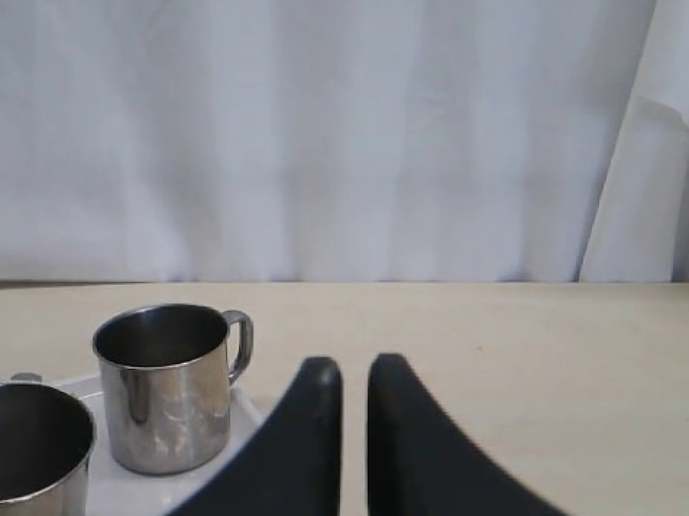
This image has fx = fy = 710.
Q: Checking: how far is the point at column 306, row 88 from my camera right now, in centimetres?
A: Its depth is about 64.8 centimetres.
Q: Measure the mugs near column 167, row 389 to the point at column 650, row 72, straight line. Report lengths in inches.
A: 20.7 inches or so.
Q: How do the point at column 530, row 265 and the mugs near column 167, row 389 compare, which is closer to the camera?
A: The mugs near column 167, row 389, I think.
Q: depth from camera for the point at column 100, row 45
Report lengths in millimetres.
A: It's 609 millimetres away.
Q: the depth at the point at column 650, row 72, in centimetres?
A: Around 67.2 centimetres.
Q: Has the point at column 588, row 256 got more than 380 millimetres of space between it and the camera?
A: Yes
